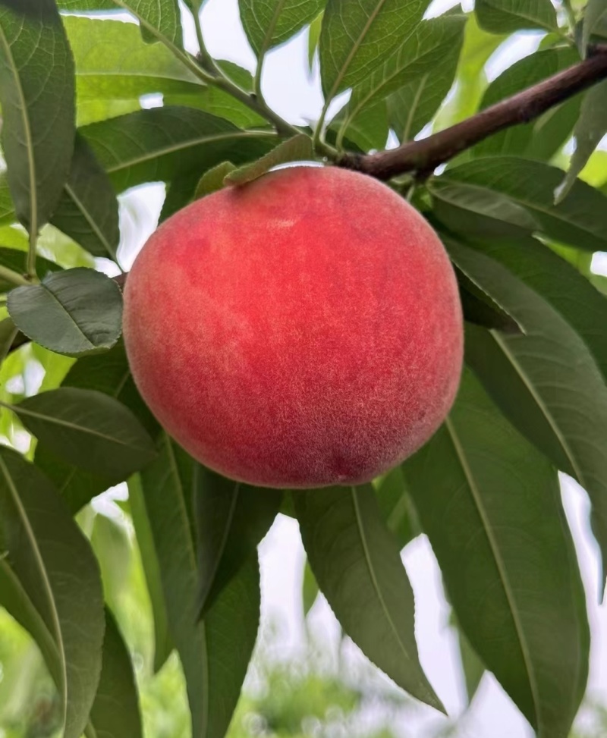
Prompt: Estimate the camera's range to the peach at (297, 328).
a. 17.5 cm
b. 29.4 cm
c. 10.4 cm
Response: b

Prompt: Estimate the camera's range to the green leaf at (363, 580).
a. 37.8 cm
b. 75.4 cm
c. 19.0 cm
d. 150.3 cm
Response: a

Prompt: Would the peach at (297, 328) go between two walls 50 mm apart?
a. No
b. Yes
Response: a

